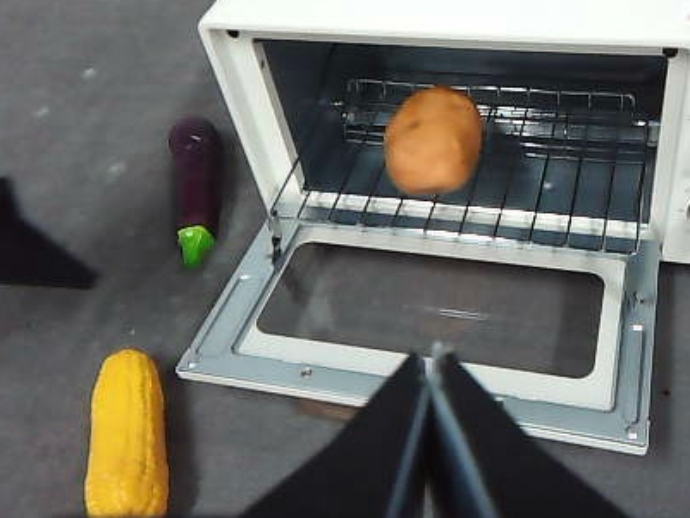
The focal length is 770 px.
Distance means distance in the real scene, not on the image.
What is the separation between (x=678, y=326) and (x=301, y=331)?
0.27 meters

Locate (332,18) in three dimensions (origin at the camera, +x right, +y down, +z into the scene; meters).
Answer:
(-0.007, -0.146, 0.467)

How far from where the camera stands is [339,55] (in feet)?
2.05

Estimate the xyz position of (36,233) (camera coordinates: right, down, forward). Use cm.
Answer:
(-18.8, -1.7, 50.7)

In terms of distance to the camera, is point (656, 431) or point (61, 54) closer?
point (656, 431)

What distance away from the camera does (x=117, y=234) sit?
67.4 centimetres

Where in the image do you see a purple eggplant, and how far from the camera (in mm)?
[193,186], 656 mm

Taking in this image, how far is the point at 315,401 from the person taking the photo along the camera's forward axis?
52.9cm

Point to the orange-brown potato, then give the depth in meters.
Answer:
[436, 138], 0.487 meters

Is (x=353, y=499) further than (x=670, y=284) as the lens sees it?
No

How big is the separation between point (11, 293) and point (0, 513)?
19.3 centimetres

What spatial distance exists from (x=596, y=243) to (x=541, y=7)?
17.2 centimetres

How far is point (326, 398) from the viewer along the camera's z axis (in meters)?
0.50

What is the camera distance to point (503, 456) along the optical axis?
9.2cm

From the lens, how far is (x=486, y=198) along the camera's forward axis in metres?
0.56

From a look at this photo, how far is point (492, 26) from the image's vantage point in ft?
1.42

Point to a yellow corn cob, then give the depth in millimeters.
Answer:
(126, 434), 495 millimeters

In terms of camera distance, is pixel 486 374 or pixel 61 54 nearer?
pixel 486 374

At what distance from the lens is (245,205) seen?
670mm

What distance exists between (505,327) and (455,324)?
3.6 centimetres
